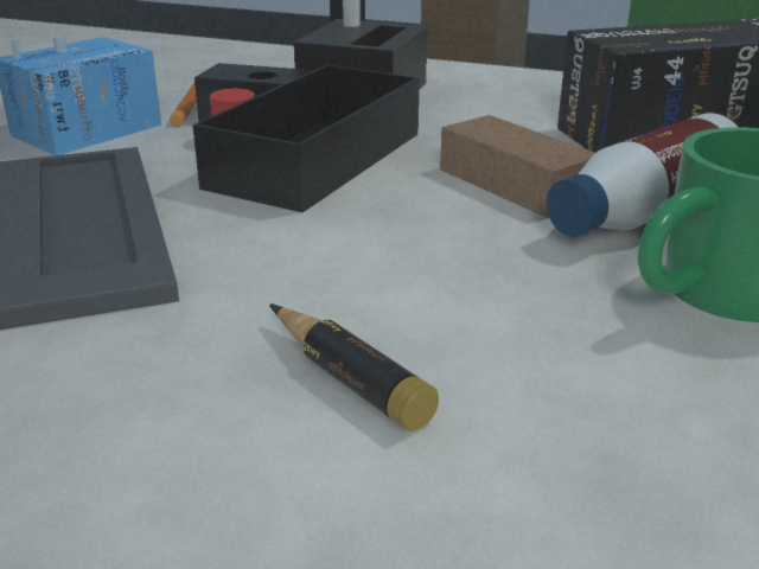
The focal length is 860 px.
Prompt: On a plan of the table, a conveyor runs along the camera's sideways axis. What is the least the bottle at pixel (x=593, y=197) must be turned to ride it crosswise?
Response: 50 degrees

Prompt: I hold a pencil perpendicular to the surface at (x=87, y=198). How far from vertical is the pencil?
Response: 0 degrees

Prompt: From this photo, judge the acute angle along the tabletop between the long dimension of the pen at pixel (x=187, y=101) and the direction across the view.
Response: 90 degrees

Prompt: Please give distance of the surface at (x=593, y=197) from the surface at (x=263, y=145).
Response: 18 cm

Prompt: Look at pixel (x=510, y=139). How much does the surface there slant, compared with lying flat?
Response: 0 degrees

